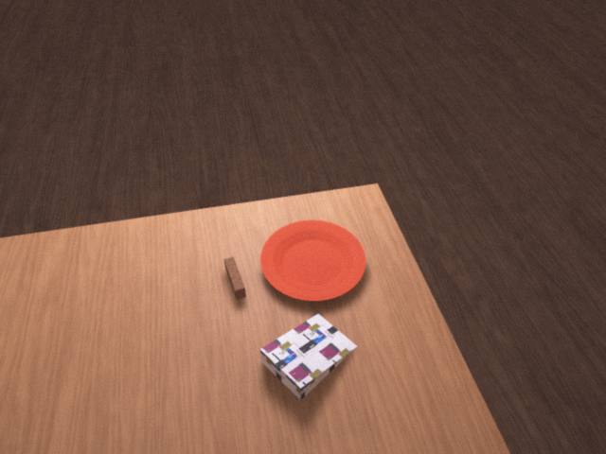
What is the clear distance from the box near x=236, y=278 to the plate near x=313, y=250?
roughly 4 cm
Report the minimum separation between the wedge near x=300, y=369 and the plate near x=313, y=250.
roughly 2 cm
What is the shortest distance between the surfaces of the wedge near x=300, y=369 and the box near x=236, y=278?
roughly 10 cm
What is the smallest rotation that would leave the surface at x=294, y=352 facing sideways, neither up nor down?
roughly 73 degrees
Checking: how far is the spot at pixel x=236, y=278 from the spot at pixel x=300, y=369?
roughly 18 cm
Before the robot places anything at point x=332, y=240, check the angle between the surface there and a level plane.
roughly 22 degrees
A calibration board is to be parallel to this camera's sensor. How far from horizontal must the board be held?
roughly 44 degrees
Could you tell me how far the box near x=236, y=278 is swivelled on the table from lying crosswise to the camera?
roughly 69 degrees
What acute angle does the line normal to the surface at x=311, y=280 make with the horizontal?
roughly 89 degrees
